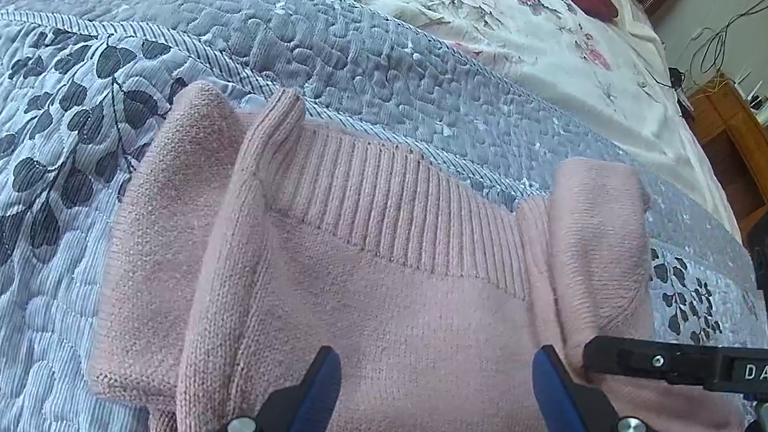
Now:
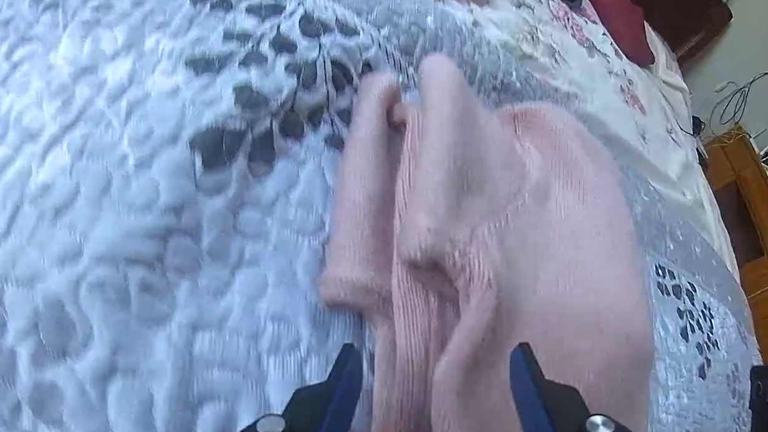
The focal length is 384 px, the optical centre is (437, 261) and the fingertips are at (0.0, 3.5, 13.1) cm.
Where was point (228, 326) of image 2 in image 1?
[20, 429]
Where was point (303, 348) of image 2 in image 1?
out of view
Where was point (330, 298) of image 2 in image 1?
[97, 394]
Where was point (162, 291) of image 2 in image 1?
out of view
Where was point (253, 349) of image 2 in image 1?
out of view
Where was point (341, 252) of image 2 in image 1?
[100, 339]
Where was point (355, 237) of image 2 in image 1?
[109, 320]
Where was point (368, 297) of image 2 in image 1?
[125, 393]
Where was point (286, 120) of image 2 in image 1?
[69, 185]
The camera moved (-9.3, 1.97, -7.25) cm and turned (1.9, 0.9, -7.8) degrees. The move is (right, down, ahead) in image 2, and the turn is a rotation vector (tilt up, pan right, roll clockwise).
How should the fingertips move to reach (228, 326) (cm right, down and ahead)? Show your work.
In image 1: (20, 429)
Lens distortion: too large to triangulate
Estimated depth ≈ 13.6 cm
Right of the camera ≈ -8.4 cm
Down from the camera ≈ 2.6 cm
Offset = (right, down, depth) - fingertips = (-8.4, 2.6, 13.6) - (0.0, 3.5, 13.1) = (-8.4, -0.9, 0.5) cm
Between the fingers? no
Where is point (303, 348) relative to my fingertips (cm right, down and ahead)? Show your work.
In image 1: out of view, so can't triangulate
Estimated depth ≈ 15.5 cm
Right of the camera ≈ -5.7 cm
Down from the camera ≈ 3.8 cm
Offset = (right, down, depth) - fingertips = (-5.7, 3.8, 15.5) - (0.0, 3.5, 13.1) = (-5.7, 0.3, 2.4) cm
Between the fingers? no
